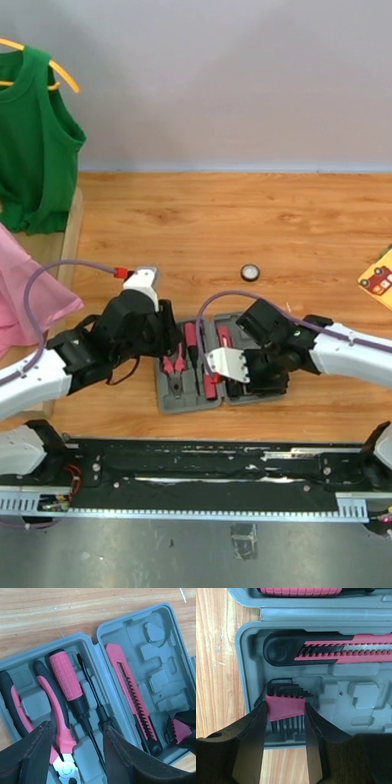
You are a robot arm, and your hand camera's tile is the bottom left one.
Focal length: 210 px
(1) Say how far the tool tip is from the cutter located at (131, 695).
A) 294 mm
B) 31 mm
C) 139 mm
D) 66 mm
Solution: C
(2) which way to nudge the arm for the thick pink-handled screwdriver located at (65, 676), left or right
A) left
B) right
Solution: A
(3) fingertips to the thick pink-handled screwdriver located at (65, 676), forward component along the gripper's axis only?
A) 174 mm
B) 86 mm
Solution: B
